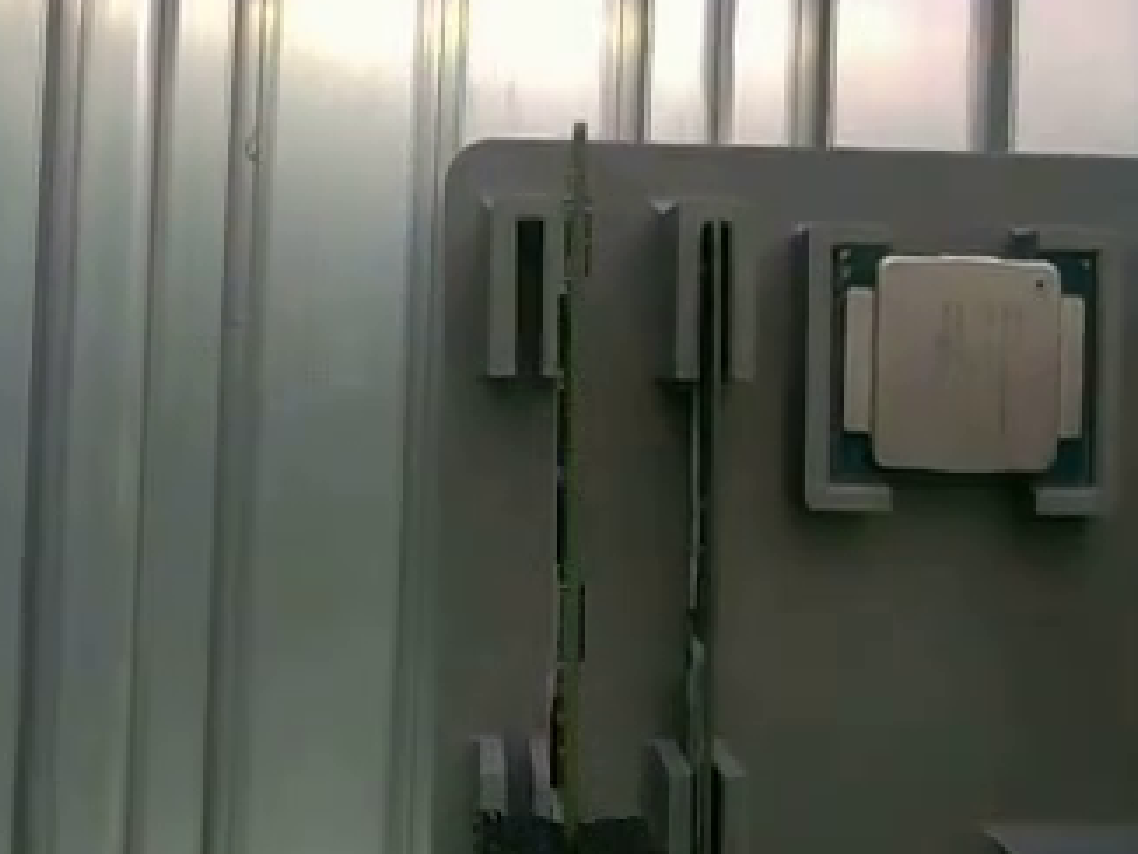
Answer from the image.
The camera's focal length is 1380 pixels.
Prompt: Where along the depth axis is the square silver processor seen at x=971, y=341, counting from the camera? Reply in plain English.
Response: About 27.6 centimeters from the camera.

Prompt: In the real world, how wide is the square silver processor seen at x=971, y=341? Reply in plain English.
Response: It measures about 3.8 centimeters.

